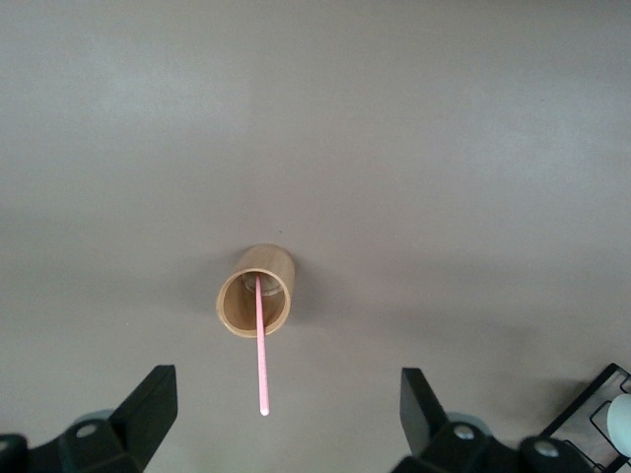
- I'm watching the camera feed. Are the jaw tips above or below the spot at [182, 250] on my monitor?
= below
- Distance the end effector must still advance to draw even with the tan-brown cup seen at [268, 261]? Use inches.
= 11.2
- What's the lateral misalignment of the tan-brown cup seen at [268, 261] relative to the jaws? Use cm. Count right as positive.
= -4.4
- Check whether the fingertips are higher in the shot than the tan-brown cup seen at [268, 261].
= no
